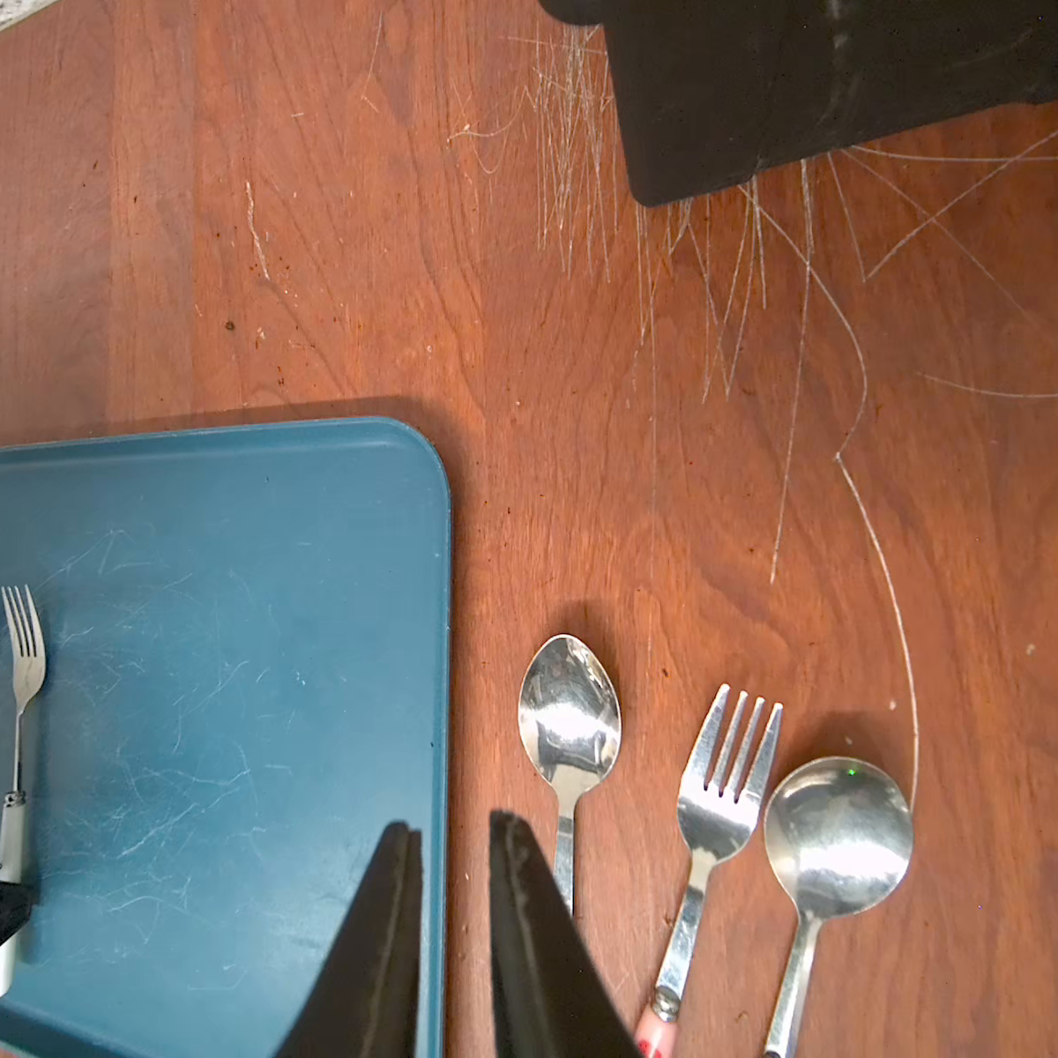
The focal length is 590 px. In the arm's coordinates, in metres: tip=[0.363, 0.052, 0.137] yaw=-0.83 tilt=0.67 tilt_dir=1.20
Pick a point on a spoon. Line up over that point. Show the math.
Spoon: pixel (838, 817)
Going straight down, the gripper lands at: (469, 860)
Offset right in the image ~ 0.074 m
Offset up in the image ~ -0.018 m, after correcting for the viewing angle (in raw pixels, the point is above the landing spot)
Image right, in the arm's axes = (cos(yaw), sin(yaw)) = (cos(-0.83), sin(-0.83)) = (0.675, -0.738)
Image up, in the arm's axes = (-sin(yaw), cos(yaw)) = (0.738, 0.675)
Move = offset right * image right + offset up * image up = 0.074 * (0.675, -0.738) + (-0.018) * (0.738, 0.675) = (0.037, -0.067) m
Goal = tip + move = (0.363, 0.052) + (0.037, -0.067) = (0.400, -0.015) m
Distance to move = sqrt(0.037**2 + (-0.067)**2) = 0.077 m
Lined up to begin with (within 0.02 m)? 0.077 >= 0.02, so no
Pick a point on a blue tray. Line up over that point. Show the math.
Blue tray: pixel (233, 563)
Going straight down, the gripper lands at: (469, 860)
Offset right in the image ~ -0.155 m
Offset up in the image ~ 0.053 m
Image right, in the arm's axes = (cos(yaw), sin(yaw)) = (cos(-0.83), sin(-0.83)) = (0.675, -0.738)
Image up, in the arm's axes = (-sin(yaw), cos(yaw)) = (0.738, 0.675)
Move = offset right * image right + offset up * image up = -0.155 * (0.675, -0.738) + 0.053 * (0.738, 0.675) = (-0.066, 0.150) m
Goal = tip + move = (0.363, 0.052) + (-0.066, 0.150) = (0.297, 0.202) m
Distance to move = sqrt((-0.066)**2 + 0.150**2) = 0.164 m
Lined up to begin with (within 0.02 m)? 0.164 >= 0.02, so no
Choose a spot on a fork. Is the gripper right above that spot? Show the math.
Fork: pixel (720, 802)
Going straight down, the gripper lands at: (469, 860)
Offset right in the image ~ 0.045 m
Offset up in the image ~ -0.021 m, after correcting for the viewing angle (in raw pixels, the point is above the landing spot)
Image right, in the arm's axes = (cos(yaw), sin(yaw)) = (cos(-0.83), sin(-0.83)) = (0.675, -0.738)
Image up, in the arm's axes = (-sin(yaw), cos(yaw)) = (0.738, 0.675)
Move = offset right * image right + offset up * image up = 0.045 * (0.675, -0.738) + (-0.021) * (0.738, 0.675) = (0.015, -0.047) m
Goal = tip + move = (0.363, 0.052) + (0.015, -0.047) = (0.378, 0.005) m
Distance to move = sqrt(0.015**2 + (-0.047)**2) = 0.049 m
Lined up (within 0.02 m)? 0.049 >= 0.02, so no
